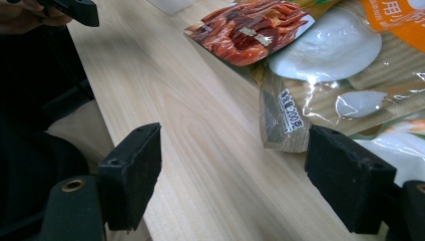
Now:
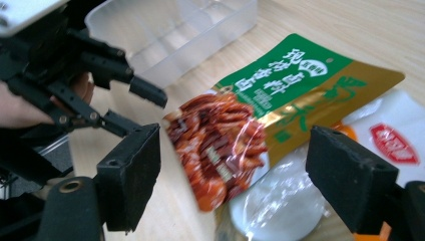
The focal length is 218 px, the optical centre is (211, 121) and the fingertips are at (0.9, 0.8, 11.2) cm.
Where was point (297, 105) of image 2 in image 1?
out of view
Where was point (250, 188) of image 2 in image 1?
[294, 45]
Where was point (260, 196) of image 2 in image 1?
[306, 48]
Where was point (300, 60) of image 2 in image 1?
out of view
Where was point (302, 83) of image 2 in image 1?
out of view
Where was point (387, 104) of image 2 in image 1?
out of view
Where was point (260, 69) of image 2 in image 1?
out of view
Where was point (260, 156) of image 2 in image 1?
[300, 19]
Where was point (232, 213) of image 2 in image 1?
[276, 70]
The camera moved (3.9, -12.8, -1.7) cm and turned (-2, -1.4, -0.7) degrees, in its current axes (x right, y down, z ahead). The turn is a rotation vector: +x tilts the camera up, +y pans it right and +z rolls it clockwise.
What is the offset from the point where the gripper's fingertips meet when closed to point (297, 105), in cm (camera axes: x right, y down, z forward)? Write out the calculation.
In image 1: out of view, so can't triangulate
Depth ≈ 23.1 cm
Right of the camera = (x - centre x) * depth / focal length = (297 - 211) * 23.1 / 218 = 9.1 cm
Down from the camera = (y - centre y) * depth / focal length = (105 - 121) * 23.1 / 218 = -1.7 cm
Offset = (right, down, depth) - fingertips = (9.1, -1.7, 23.1) - (0.9, 0.8, 11.2) = (8.2, -2.5, 11.9) cm
Would the fingertips close on that exact spot? no
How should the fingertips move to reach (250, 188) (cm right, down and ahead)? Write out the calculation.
In image 1: (294, 45)
Lens distortion: small
Corrected for the turn = (294, 45) rotated by (2, 1.4, 0.7) degrees = (302, 37)
Shift in y = 37 - 188 = -151 px
Pixels from centre = 37 - 121 = -84 px
Depth = (focal length * move down - pixels from centre * move ahead) / shift = (218 * (-12.8) - (-84) * (-1.7)) / (-151) = (-2790.4 - 142.8) / (-151) = -2933.2 / (-151) = 19.4 cm
Right of the camera = (x - centre x) * depth / focal length = (250 - 211) * 19.4 / 218 = 3.5 cm
Down from the camera = (y - centre y) * depth / focal length = (188 - 121) * 19.4 / 218 = 6.0 cm
Offset = (right, down, depth) - fingertips = (3.5, 6.0, 19.4) - (0.9, 0.8, 11.2) = (2.6, 5.2, 8.2) cm
Would the fingertips close on that exact spot? no
